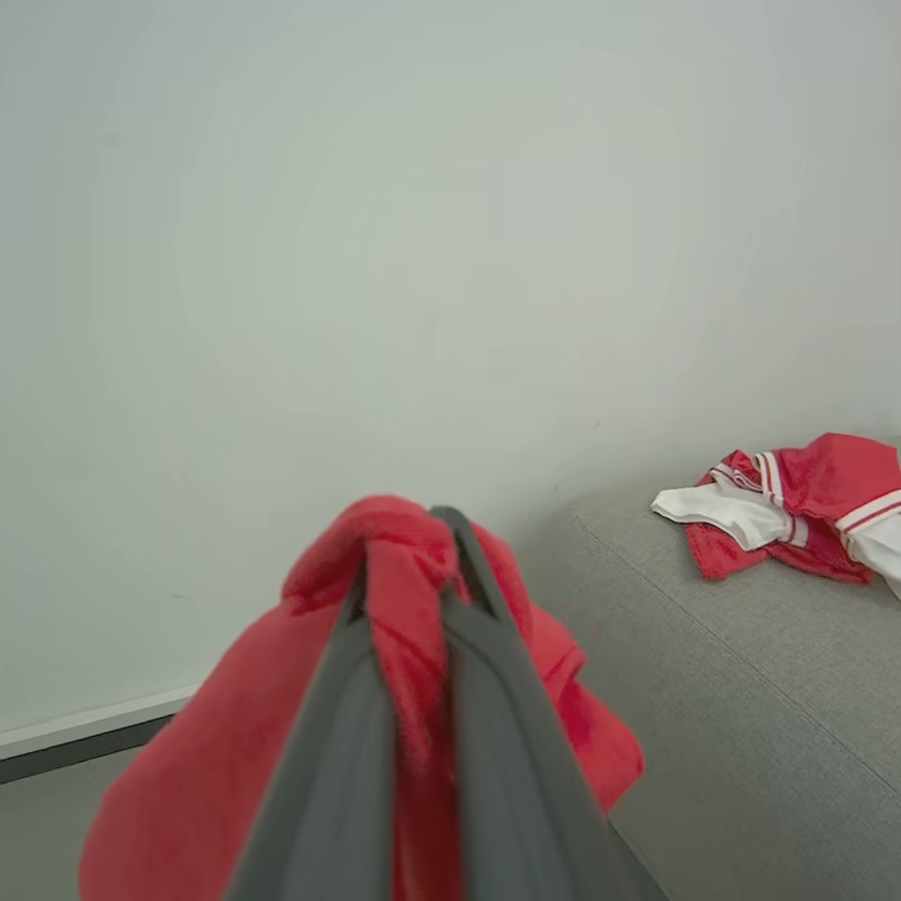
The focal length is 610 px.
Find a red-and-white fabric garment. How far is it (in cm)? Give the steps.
Position in the image: (811, 504)
Endpoints: (803, 570), (824, 436)
Apparent size = sqrt((824 - 803)^2 + (570 - 436)^2) = 136 px
Physical size ≈ 12.5 cm
Distance from the camera = focal length * physical size / apparent size = 610 * 12.5 / 136 = 56.1 cm
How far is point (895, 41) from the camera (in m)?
0.70
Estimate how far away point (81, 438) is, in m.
0.52
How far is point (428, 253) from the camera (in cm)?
57.8
